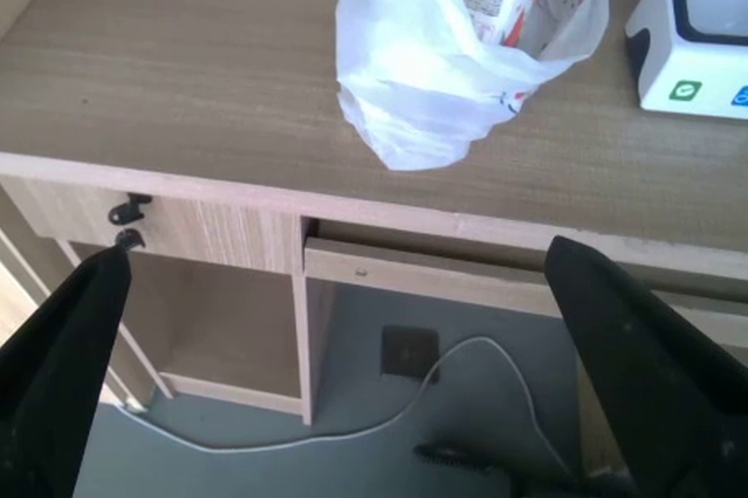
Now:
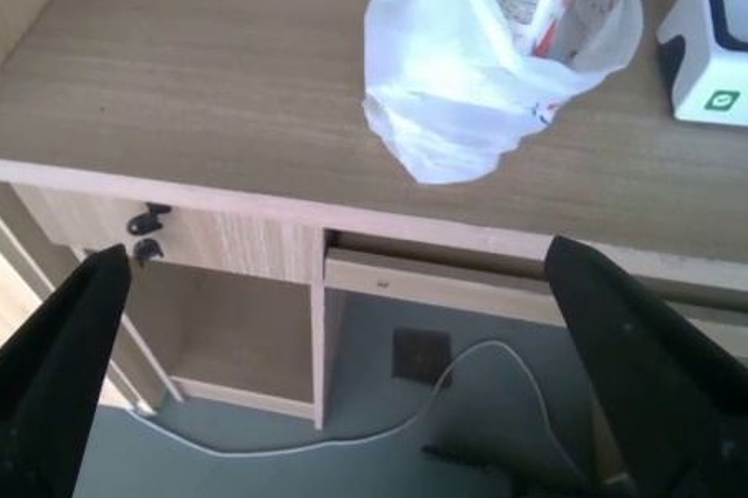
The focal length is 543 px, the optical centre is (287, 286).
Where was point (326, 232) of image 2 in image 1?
[304, 220]
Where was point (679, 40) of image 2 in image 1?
[644, 33]
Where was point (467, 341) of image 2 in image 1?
[454, 338]
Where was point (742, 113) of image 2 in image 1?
[704, 103]
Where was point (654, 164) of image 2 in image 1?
[621, 152]
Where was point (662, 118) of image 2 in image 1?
[629, 108]
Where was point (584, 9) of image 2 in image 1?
[557, 4]
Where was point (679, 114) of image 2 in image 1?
[644, 104]
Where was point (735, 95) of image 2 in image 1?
[697, 85]
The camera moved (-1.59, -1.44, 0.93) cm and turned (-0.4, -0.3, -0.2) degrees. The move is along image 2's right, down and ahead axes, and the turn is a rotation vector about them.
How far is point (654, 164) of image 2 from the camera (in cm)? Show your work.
Same point in image 1: (621, 152)
Lens distortion: small
Corrected for the turn = (621, 152) rotated by (0.4, 0.3, 0.2) degrees = (626, 149)
Disparity in x = 626 − 654 = -28 px
Pixels from centre = 626 − 287 = 339 px
Depth = (focal length × move right − pixels from centre × move ahead) / disparity = (543 × (-1.59) − 339 × 0.93) / (-28) = (-863.37 − 315.27) / (-28) = -1178.64 / (-28) = 42.1 cm
